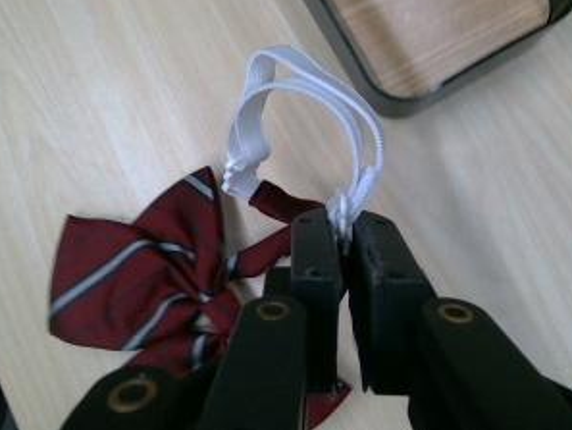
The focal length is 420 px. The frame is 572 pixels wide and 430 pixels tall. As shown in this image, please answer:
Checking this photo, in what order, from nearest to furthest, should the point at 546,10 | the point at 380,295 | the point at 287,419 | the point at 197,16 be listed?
the point at 287,419, the point at 380,295, the point at 546,10, the point at 197,16

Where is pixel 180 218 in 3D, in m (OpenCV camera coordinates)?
(-0.050, 0.002, 0.199)

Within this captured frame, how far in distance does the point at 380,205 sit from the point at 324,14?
0.093 m

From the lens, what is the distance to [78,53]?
0.737 ft

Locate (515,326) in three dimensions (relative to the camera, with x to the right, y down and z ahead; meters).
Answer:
(0.107, 0.052, 0.192)

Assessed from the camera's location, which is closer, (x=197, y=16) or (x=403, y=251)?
(x=403, y=251)

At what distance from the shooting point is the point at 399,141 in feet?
0.667

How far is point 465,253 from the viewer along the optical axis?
7.73 inches

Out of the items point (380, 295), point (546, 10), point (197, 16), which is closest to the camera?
point (380, 295)

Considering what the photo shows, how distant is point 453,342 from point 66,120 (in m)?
0.225

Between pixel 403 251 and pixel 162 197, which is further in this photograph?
pixel 162 197

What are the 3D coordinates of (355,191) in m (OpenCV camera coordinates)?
(0.018, -0.006, 0.107)

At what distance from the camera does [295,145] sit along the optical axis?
0.209 m

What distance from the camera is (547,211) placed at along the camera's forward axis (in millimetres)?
193

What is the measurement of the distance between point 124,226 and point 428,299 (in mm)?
166

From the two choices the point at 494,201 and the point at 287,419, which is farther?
the point at 494,201

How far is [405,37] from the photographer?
7.70 inches

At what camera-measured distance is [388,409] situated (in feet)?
0.644

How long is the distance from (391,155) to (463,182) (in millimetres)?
36

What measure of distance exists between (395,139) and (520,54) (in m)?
0.073

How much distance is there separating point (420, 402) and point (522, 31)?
187 mm

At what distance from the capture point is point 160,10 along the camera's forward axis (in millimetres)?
221

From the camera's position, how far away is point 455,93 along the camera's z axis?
0.202 m
